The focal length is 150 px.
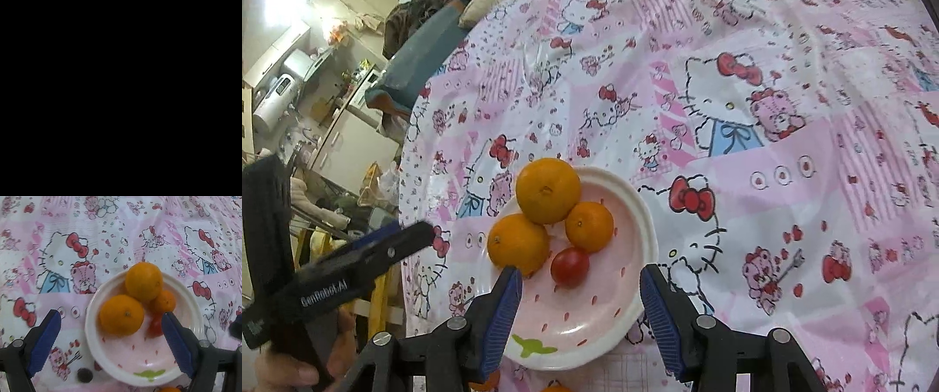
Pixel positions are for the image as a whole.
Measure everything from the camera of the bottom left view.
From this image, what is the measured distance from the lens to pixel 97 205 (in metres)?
0.318

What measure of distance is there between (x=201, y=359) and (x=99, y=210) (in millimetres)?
350

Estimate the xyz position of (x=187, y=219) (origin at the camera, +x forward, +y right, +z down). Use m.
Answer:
(0.351, 0.186, -0.198)

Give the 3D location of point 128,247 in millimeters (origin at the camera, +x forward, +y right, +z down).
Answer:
(287, 15, -91)

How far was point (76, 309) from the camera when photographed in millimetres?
231

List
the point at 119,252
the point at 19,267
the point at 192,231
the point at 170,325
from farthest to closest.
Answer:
1. the point at 192,231
2. the point at 119,252
3. the point at 19,267
4. the point at 170,325

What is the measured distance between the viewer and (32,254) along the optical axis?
239 millimetres

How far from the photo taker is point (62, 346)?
208 millimetres

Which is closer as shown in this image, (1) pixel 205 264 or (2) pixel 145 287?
(2) pixel 145 287

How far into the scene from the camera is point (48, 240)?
262mm

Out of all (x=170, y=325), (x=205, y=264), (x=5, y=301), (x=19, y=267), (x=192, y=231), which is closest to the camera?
(x=170, y=325)

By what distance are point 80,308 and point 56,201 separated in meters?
0.267

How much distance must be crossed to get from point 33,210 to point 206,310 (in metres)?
0.430

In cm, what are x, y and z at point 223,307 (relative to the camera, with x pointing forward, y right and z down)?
(27.8, 22.3, 3.7)

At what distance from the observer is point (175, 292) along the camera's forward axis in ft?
0.891

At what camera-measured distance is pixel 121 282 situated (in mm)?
255

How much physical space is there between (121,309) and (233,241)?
14.57 inches

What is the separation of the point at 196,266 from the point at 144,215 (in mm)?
175

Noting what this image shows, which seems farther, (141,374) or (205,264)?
(205,264)

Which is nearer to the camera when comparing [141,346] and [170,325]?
[170,325]

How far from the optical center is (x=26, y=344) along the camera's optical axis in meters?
0.070

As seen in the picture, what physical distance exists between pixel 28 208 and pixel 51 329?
0.319 metres

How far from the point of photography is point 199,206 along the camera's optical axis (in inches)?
13.73
